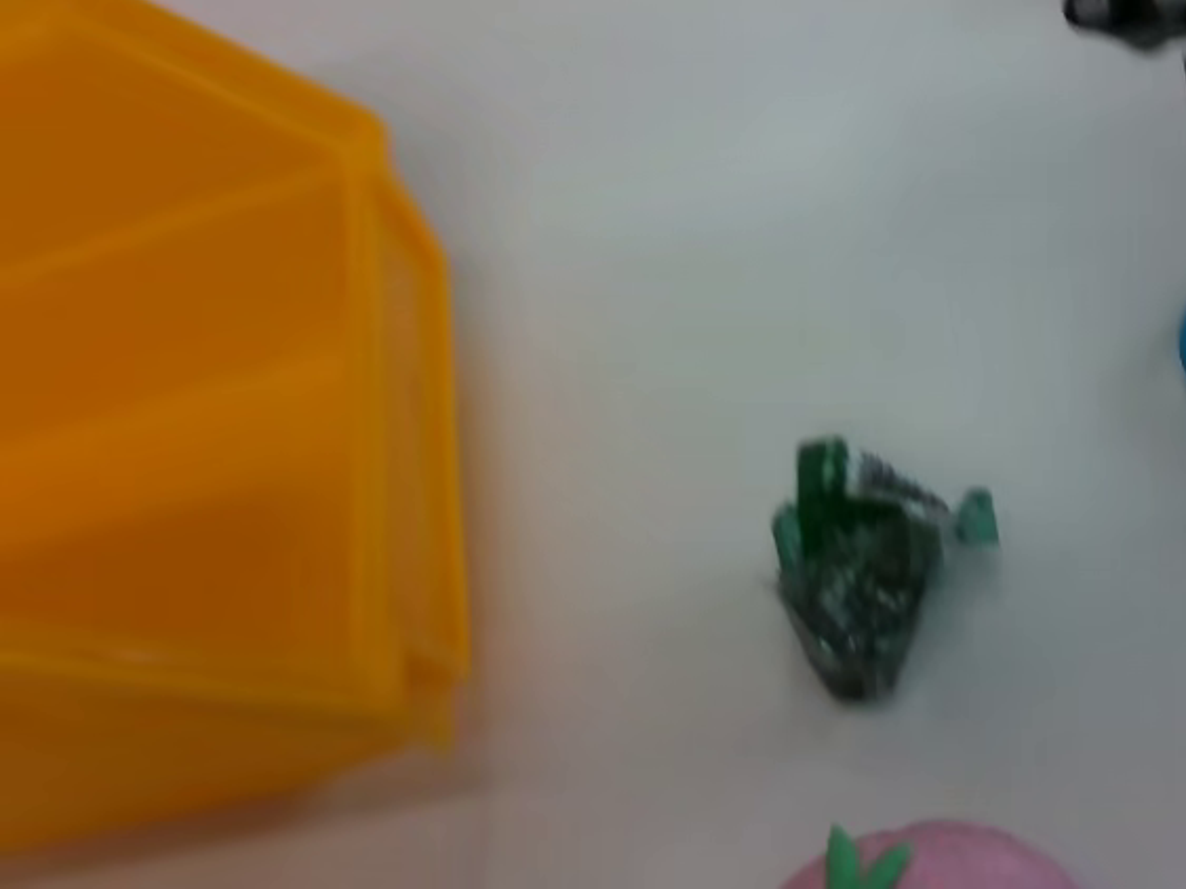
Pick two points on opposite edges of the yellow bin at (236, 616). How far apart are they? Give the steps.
True size ≈ 15.9 cm
Edges: (233, 47), (233, 799)
Apparent size = 799 - 47 = 752 px
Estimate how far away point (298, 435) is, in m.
0.332
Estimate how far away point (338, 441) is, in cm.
32.7
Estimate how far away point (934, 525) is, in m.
0.245
